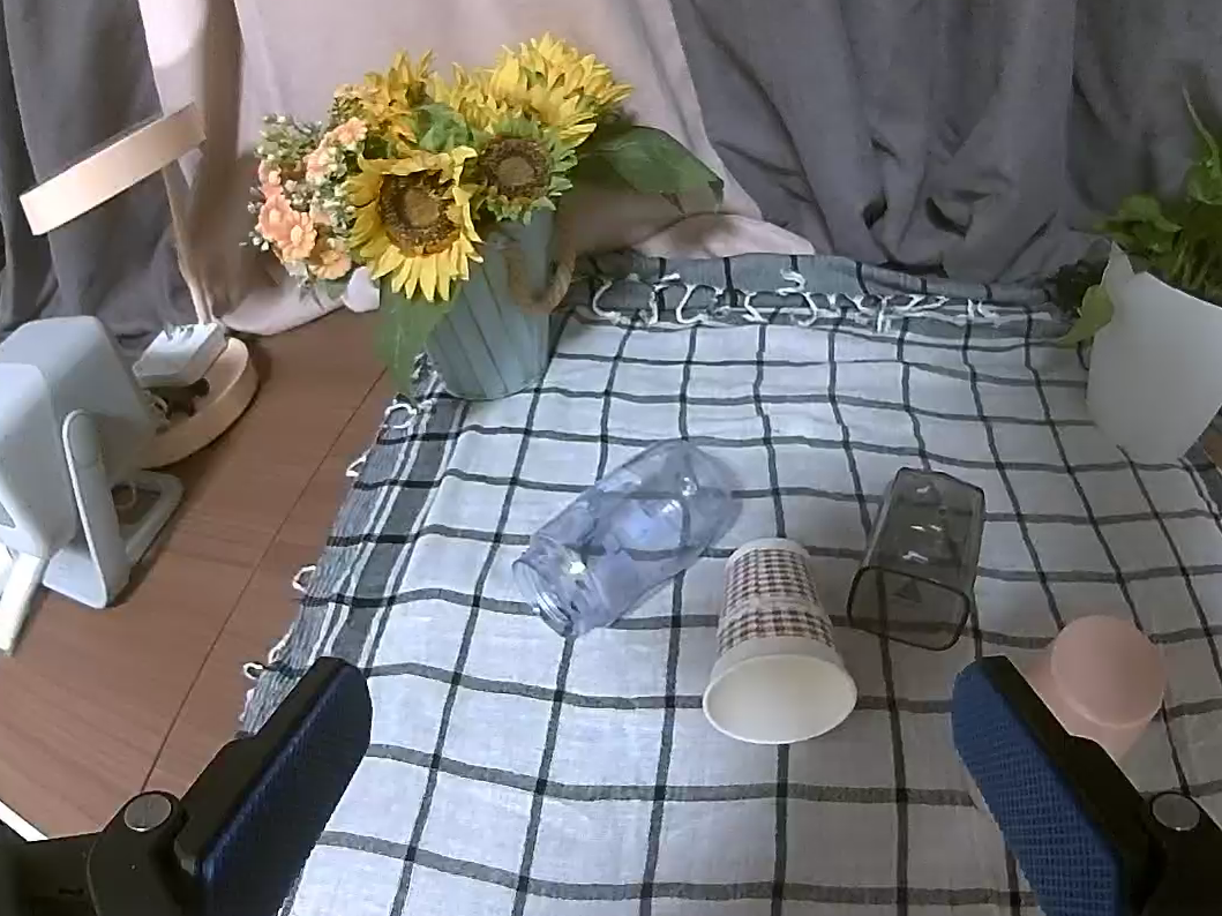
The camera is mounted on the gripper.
**Question:** If a cover slid in from the right edge of the image, would the patterned paper cup at (778,643) be hidden before or after the sunflower vase?
[A] before
[B] after
**Answer:** [A]

**Question:** If the image were mirrored left to right before planning, on which side, left or right, would the white plant pot at (1170,365) appear?
[A] right
[B] left
**Answer:** [B]

**Question:** Using screen coordinates where y increases downward, is the dy needed to move a cursor from the sunflower vase to the dark grey cup at (915,561) negative or positive?
[A] negative
[B] positive
**Answer:** [B]

**Question:** To put the white plant pot at (1170,365) dead centre, is aiming the camera a bit more to the left the correct fix?
[A] yes
[B] no
**Answer:** [B]

**Question:** Cutting away the image from the bottom up, is the patterned paper cup at (778,643) gone before the sunflower vase?
[A] no
[B] yes
**Answer:** [B]

**Question:** Does moving the dark grey cup at (915,561) a short way to the left in the image take it farther from the sunflower vase?
[A] no
[B] yes
**Answer:** [A]

